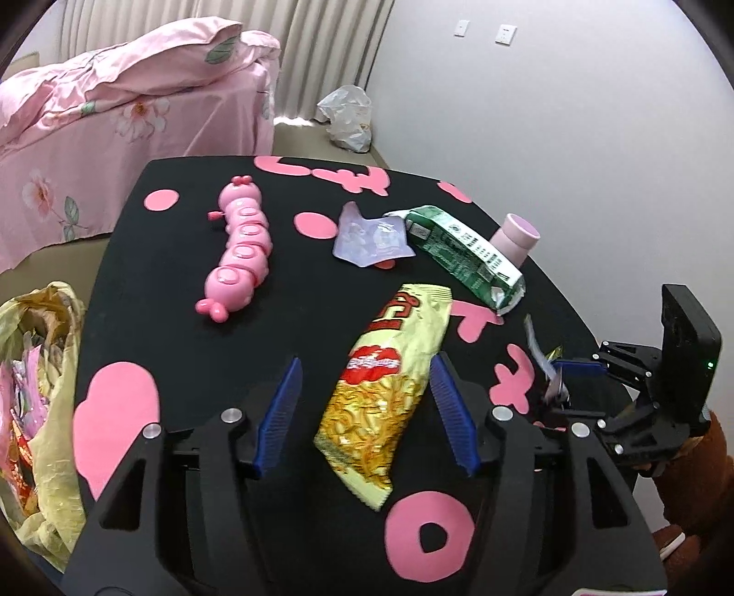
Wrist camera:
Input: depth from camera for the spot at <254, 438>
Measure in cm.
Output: 6.8 centimetres
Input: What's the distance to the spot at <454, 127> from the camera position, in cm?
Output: 94.6 centimetres
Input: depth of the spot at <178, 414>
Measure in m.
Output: 0.113 metres
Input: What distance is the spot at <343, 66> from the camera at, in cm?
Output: 162.0 centimetres
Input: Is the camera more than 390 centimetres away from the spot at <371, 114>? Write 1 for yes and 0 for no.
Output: 0
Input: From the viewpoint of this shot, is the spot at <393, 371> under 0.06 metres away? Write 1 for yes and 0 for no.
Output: 0
